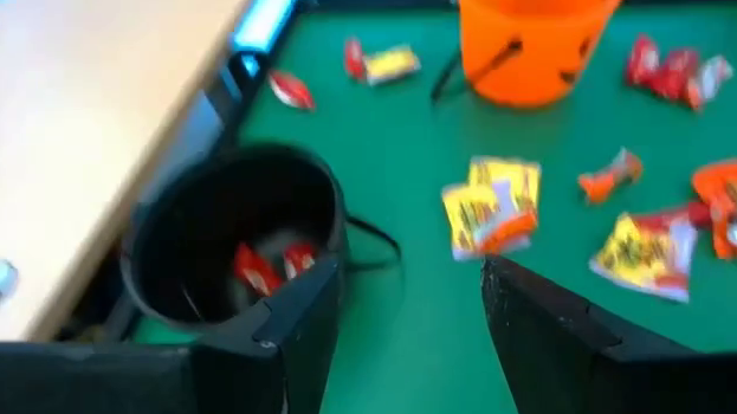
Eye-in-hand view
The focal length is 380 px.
- Distance from camera to point 335,134 minus distance to point 523,260: what is it? Use a full sentence.
- The camera's distance to point 335,134 is greater than its distance to point 523,260 by 5.6 inches.
- Where along the depth axis is point 706,44, counting from the camera? Use a full sentence.
- From the viewpoint of this photo, point 706,44 is 20.2 inches away.
- I need to know: is point 597,62 over 40 inches from the camera?
- no
- Using depth, how far is point 221,163 from point 706,44? Use a full sentence.
- Point 706,44 lies at a distance from point 221,163 of about 25.2 inches.
- how far away is point 221,163 from the camera in this shot
Use a full sentence.
- From the lens, point 221,163 is about 14.1 inches away.
- How far does the camera sit from point 530,312? Use a full sentence.
- In this image, the depth of point 530,312 is roughly 3.0 inches.
- Give the depth of point 453,324 relative to the camera. Use a full sentence.
- Seen from the camera, point 453,324 lies at a depth of 14.2 inches.
- Q: distance between point 597,62 and point 335,134? Use a full sentence.
- A string stretched from point 597,62 to point 335,134 would measure 14.9 inches.
